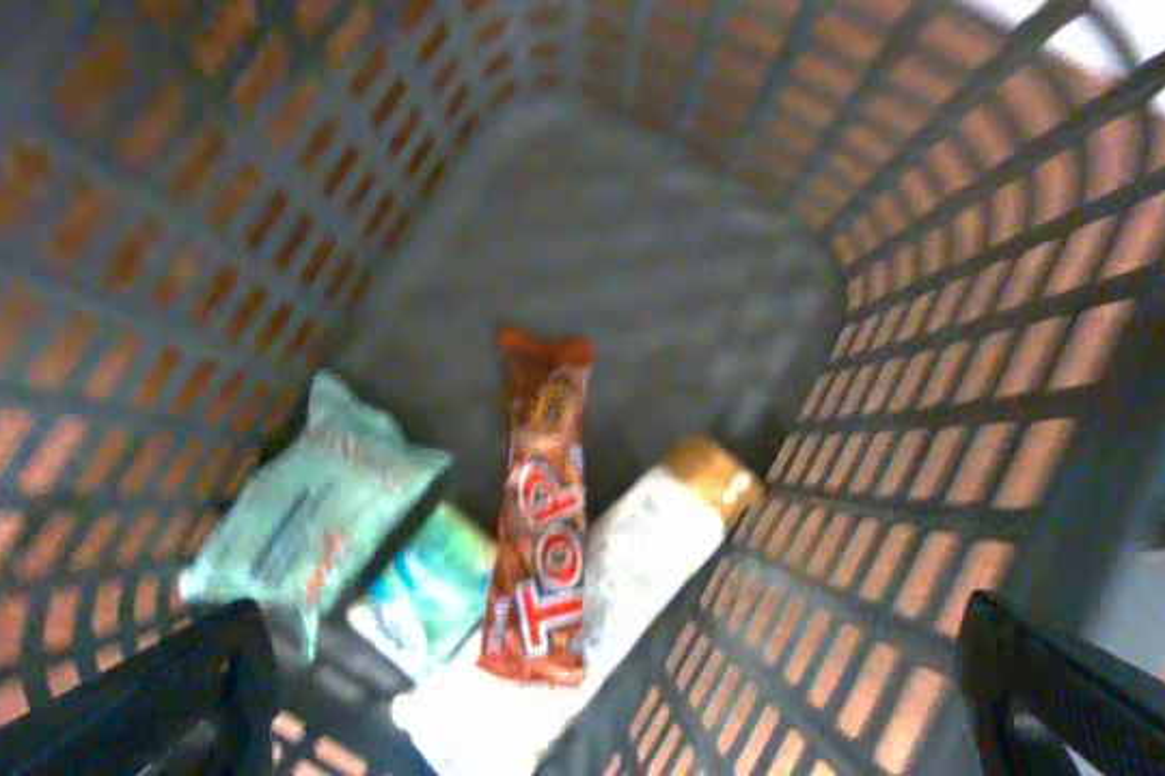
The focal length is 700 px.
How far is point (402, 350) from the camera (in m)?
0.378
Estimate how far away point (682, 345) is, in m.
0.387
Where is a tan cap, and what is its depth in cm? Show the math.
Location: (706, 466)
Edges: (680, 443), (747, 507)
Apparent span = sqrt((747 - 680)**2 + (507 - 443)**2) = 93 px
Actual span ~ 4.6 cm
Distance = focal length * actual span / apparent span = 700 * 4.6 / 93 = 34.6 cm
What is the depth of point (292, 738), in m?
0.327
